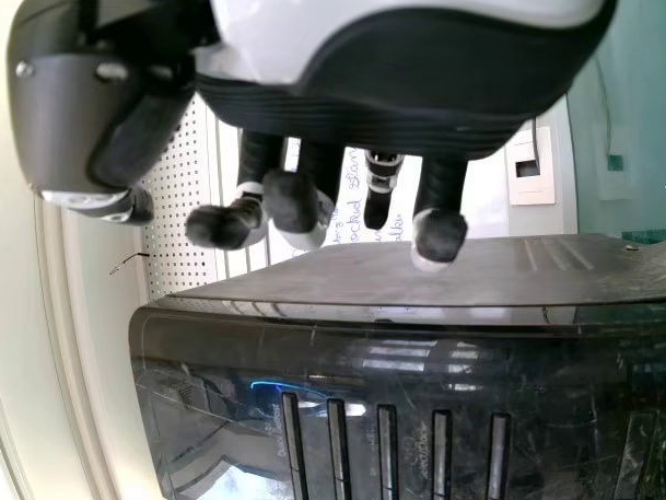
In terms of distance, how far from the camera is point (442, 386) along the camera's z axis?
11.7 cm

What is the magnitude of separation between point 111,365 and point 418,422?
852 mm

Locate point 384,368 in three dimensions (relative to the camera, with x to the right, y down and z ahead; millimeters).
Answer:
(16, 37, 124)

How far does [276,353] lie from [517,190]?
600mm

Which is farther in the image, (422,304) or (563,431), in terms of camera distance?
(422,304)

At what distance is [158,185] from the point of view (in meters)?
0.83

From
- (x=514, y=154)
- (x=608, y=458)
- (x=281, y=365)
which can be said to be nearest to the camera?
(x=608, y=458)

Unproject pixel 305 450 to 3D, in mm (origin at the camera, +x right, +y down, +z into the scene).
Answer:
(-11, 72, 137)

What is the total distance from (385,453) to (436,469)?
1.8cm

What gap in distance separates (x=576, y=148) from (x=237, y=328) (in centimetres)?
61.7

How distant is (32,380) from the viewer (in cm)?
64.9

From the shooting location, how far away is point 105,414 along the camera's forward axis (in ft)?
2.49

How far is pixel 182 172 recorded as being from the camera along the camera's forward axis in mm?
787

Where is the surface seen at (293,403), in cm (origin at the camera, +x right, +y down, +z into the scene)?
(-1.4, 5.3, 13.6)

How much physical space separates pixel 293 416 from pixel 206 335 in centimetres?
4.6

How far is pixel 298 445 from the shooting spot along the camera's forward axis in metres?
0.14

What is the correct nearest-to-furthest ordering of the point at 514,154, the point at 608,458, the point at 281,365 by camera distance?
1. the point at 608,458
2. the point at 281,365
3. the point at 514,154

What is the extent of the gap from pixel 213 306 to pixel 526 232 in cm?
59.3

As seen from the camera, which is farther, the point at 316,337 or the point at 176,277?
the point at 176,277

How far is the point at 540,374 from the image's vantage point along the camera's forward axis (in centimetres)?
10.6

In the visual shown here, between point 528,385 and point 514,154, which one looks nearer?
point 528,385

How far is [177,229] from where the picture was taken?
81.3 centimetres

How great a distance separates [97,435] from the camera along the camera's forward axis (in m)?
0.75
